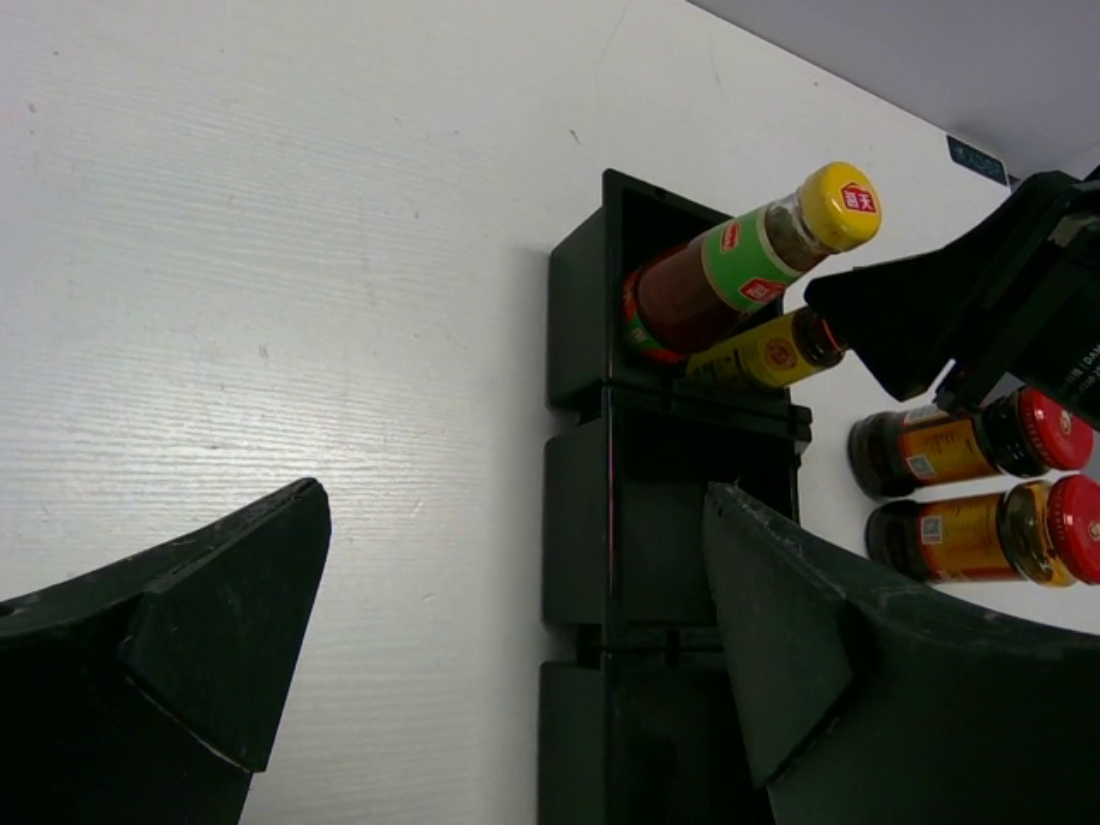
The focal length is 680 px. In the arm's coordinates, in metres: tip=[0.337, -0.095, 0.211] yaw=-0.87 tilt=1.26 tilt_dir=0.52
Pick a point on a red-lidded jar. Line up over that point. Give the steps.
Red-lidded jar: at (1021, 437)
Where the gripper would land: (316, 573)
Offset right in the image ≈ 0.381 m
Offset up in the image ≈ 0.090 m
Image right, in the arm's axes = (cos(yaw), sin(yaw)) = (cos(-0.87), sin(-0.87)) = (0.645, -0.764)
Image up, in the arm's axes = (-sin(yaw), cos(yaw)) = (0.764, 0.645)
Move = offset right × image right + offset up × image up = 0.381 × (0.645, -0.764) + 0.090 × (0.764, 0.645) = (0.315, -0.233) m
Goal = tip + move = (0.337, -0.095) + (0.315, -0.233) = (0.652, -0.328) m
Distance to move = √(0.315² + (-0.233)²) = 0.392 m
Lined up before the move (within 0.02 m)? 0.392 ≥ 0.02, so no
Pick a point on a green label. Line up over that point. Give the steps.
Green label: at (746, 274)
Where the gripper would land: (316, 573)
Offset right in the image ≈ 0.132 m
Offset up in the image ≈ 0.118 m
Image right, in the arm's axes = (cos(yaw), sin(yaw)) = (cos(-0.87), sin(-0.87)) = (0.645, -0.764)
Image up, in the arm's axes = (-sin(yaw), cos(yaw)) = (0.764, 0.645)
Move = offset right × image right + offset up × image up = 0.132 × (0.645, -0.764) + 0.118 × (0.764, 0.645) = (0.175, -0.025) m
Goal = tip + move = (0.337, -0.095) + (0.175, -0.025) = (0.512, -0.120) m
Distance to move = √(0.175² + (-0.025)²) = 0.177 m
Lined up before the move (within 0.02 m)? 0.177 ≥ 0.02, so no
